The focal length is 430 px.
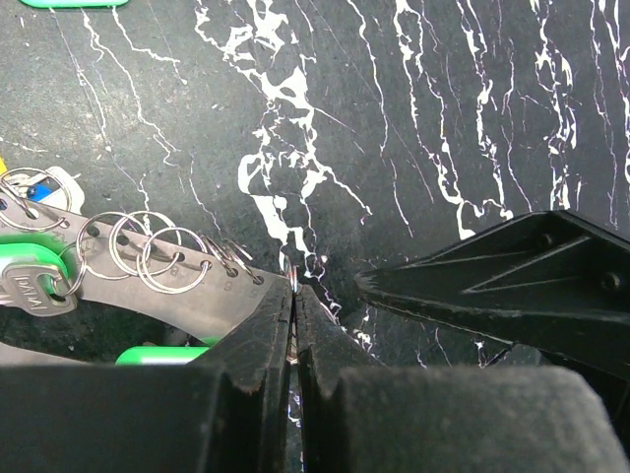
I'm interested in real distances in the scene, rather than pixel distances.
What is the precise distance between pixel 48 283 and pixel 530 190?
1.143 feet

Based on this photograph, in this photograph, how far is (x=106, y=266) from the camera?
174 mm

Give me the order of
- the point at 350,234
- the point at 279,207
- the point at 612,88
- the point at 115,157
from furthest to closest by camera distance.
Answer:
the point at 612,88
the point at 350,234
the point at 279,207
the point at 115,157

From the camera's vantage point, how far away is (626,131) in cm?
44.2

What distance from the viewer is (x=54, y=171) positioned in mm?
172

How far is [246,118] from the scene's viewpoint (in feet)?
0.712

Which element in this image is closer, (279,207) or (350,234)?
(279,207)

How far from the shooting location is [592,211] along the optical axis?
416mm

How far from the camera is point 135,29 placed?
185 millimetres

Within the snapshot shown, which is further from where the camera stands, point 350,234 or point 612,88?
point 612,88

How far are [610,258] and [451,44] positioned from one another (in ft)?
0.678

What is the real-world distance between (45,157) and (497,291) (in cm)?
18.2

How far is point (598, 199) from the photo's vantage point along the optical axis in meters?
0.421

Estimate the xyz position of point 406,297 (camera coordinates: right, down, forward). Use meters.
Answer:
(0.031, 0.021, 0.148)

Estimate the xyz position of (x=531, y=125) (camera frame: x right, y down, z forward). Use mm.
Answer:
(176, -90, 352)

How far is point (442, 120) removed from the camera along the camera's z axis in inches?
11.62

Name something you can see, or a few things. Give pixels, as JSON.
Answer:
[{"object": "keyring", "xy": [185, 286]}]

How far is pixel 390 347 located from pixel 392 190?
0.103 m
